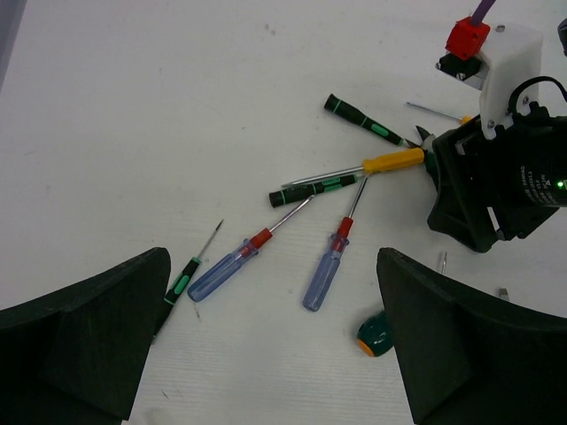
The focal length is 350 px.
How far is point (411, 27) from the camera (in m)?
0.426
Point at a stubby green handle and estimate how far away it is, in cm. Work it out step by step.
Location: (374, 334)
Edges: (368, 318), (379, 356)
Size in the image = √((379 − 368)² + (356 − 318)²) = 40 px
Real size ≈ 3.6 cm
Depth = focal length × real size ÷ size in the image = 350 × 3.6 ÷ 40 = 31.5 cm
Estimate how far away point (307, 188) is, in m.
0.365
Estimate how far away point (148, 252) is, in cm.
13.5
